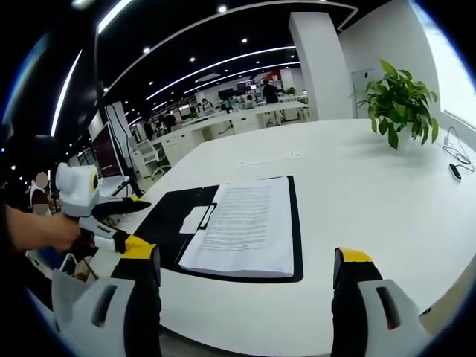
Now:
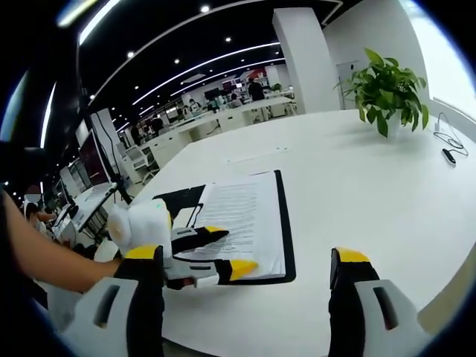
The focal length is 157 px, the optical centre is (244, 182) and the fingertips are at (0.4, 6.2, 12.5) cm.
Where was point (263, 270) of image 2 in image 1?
[272, 268]
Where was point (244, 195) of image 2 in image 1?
[257, 198]
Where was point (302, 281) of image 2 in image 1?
[309, 281]
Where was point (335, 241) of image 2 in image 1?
[341, 245]
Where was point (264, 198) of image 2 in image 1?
[276, 202]
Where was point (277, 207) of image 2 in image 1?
[289, 210]
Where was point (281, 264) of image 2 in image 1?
[290, 264]
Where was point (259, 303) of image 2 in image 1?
[267, 300]
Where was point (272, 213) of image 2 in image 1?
[284, 216]
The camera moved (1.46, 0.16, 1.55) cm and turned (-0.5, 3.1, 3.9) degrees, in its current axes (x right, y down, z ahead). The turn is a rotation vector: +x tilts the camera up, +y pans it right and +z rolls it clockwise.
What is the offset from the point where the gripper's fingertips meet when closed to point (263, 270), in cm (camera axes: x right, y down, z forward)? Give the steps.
Match in image 1: (272, 268)
Lens distortion: too large to triangulate
Depth ≈ 20.4 cm
Right of the camera ≈ 2.8 cm
Down from the camera ≈ 12.8 cm
Offset = (right, down, depth) - fingertips = (2.8, 12.8, 20.4) - (0.4, 6.2, 12.5) = (2.4, 6.6, 7.9) cm
If I closed now, would that point be between the fingertips? no
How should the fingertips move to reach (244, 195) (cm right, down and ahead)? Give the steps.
Match in image 1: (257, 198)
Lens distortion: small
Without the rotation = (257, 198) rotated by (0.5, -3.1, -3.9) degrees = (249, 196)
Parallax in x = 249 - 244 = 5 px, too small to triangulate
Depth ≈ 38.0 cm
Right of the camera = (x - centre x) * depth / focal length = (244 - 244) * 38.0 / 157 = 0.0 cm
Down from the camera = (y - centre y) * depth / focal length = (195 - 182) * 38.0 / 157 = 3.1 cm
Offset = (right, down, depth) - fingertips = (0.0, 3.1, 38.0) - (0.4, 6.2, 12.5) = (-0.4, -3.1, 25.5) cm
If I closed now, would that point be between the fingertips? no
